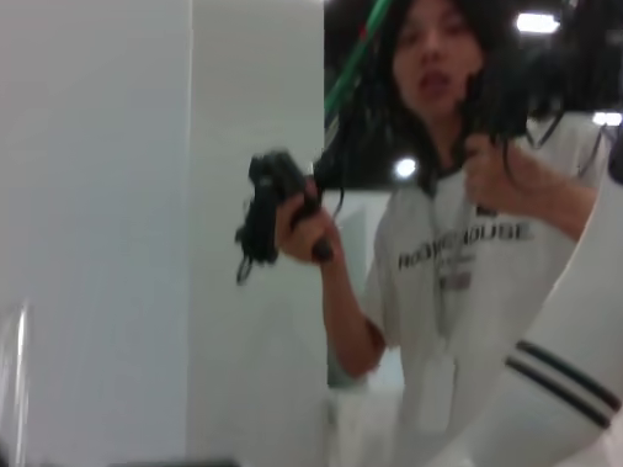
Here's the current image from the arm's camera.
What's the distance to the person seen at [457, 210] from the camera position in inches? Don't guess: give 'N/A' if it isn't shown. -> 42.4 in
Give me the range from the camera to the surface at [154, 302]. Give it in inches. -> 31.2 in
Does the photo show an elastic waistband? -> no
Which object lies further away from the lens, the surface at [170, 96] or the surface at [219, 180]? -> the surface at [219, 180]
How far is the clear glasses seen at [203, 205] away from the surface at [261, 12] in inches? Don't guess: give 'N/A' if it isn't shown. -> N/A
